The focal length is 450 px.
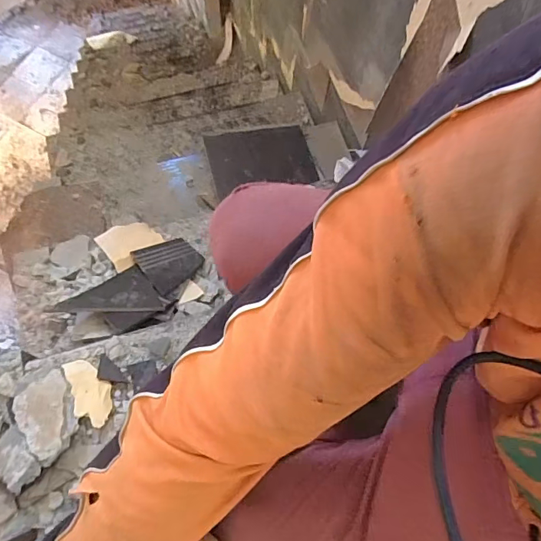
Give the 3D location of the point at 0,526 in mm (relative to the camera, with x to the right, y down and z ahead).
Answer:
(-385, 366, 638)

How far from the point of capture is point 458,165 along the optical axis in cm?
16.2

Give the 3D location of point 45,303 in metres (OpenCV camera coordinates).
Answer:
(-0.458, 0.068, 0.907)

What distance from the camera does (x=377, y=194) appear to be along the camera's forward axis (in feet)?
0.61

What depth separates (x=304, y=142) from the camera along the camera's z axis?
4.288ft

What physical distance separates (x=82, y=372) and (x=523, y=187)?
725 mm

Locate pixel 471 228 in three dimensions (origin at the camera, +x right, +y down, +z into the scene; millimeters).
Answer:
(73, -15, 162)

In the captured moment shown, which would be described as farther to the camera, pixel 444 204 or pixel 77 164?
pixel 77 164

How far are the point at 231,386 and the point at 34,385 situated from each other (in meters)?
0.59

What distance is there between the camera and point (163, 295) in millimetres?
868

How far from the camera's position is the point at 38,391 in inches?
27.35

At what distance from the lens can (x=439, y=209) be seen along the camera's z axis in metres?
0.17

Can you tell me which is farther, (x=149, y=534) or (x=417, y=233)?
(x=149, y=534)

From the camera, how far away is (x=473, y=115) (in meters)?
0.16

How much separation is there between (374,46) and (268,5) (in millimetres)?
528

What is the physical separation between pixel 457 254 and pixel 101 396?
0.68 m

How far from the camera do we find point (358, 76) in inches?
41.20

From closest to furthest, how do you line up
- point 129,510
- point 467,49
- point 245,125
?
point 129,510, point 467,49, point 245,125

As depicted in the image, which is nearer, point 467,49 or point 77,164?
point 467,49

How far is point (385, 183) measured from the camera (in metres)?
0.18

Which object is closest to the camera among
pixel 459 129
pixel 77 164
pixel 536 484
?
pixel 459 129

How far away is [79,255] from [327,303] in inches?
35.22

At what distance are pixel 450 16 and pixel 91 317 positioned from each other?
796 mm
